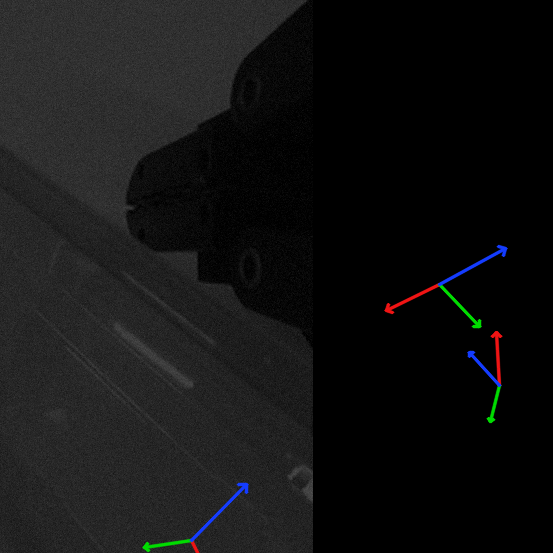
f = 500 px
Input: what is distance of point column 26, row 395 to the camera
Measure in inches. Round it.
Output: 7
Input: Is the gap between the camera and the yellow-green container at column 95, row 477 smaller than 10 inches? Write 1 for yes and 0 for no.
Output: 1
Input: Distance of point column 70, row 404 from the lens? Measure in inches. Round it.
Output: 6
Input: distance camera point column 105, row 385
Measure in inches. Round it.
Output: 6
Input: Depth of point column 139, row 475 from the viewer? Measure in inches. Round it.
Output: 6
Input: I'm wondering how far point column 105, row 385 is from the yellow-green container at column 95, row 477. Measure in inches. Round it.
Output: 1
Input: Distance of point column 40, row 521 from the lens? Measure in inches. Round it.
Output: 7
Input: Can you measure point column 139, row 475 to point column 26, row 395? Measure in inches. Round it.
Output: 2
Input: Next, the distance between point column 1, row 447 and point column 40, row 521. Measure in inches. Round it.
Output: 1
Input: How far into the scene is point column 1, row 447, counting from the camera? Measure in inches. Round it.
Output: 7
